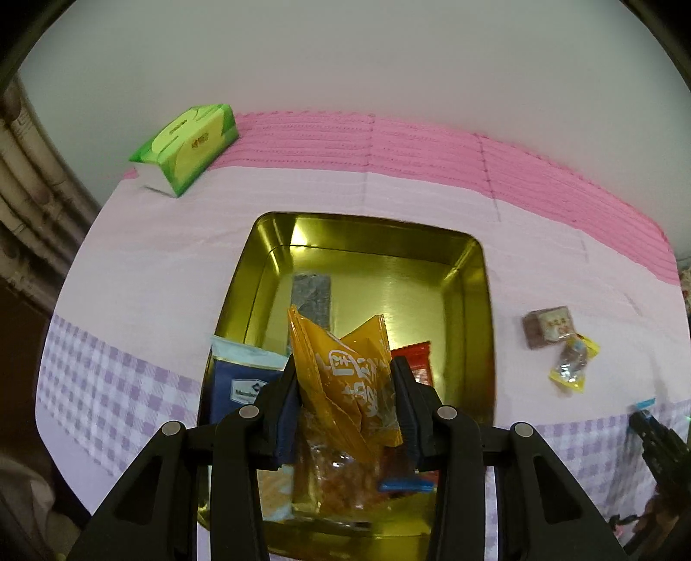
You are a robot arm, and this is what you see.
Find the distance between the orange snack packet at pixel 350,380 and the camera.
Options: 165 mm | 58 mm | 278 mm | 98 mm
98 mm

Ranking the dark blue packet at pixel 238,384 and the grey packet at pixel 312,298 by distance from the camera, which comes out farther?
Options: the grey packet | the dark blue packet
the grey packet

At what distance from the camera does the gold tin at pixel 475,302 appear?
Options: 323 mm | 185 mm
185 mm

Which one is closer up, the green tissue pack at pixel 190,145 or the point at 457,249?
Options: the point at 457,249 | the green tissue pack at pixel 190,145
the point at 457,249

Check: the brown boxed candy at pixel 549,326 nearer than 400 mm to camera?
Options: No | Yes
Yes

